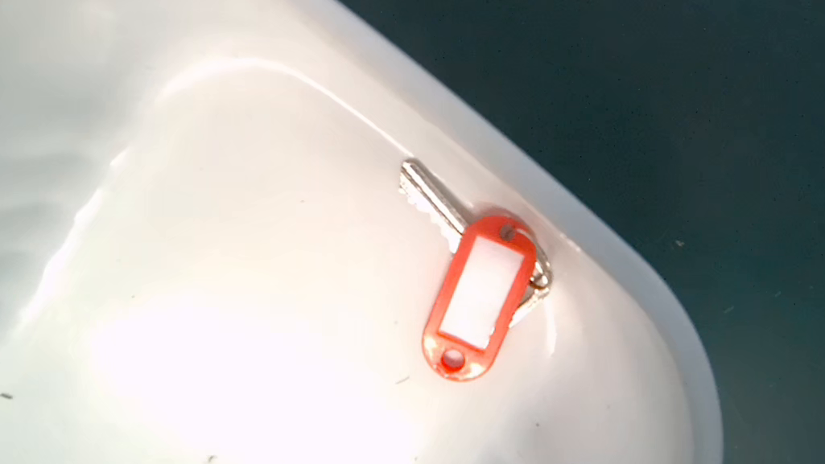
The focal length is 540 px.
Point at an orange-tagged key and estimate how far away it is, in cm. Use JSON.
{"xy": [485, 285], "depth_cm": 15.5}
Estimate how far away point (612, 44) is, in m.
0.152
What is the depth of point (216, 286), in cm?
15.4
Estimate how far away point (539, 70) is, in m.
0.152
